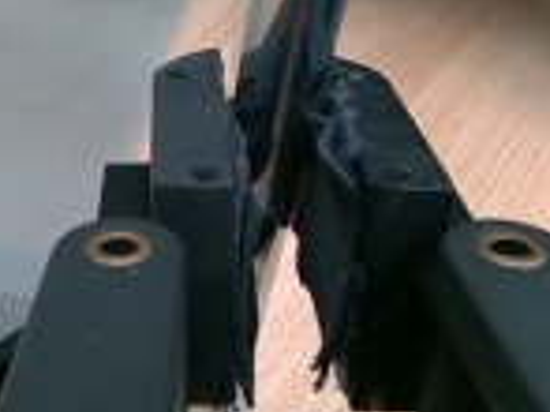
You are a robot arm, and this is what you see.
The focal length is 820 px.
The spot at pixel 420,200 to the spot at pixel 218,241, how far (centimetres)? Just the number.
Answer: 2.0
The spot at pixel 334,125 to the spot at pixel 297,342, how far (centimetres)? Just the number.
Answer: 9.5
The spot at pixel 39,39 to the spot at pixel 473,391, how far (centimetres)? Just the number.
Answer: 18.9
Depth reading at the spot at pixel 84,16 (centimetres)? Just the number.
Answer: 24.3
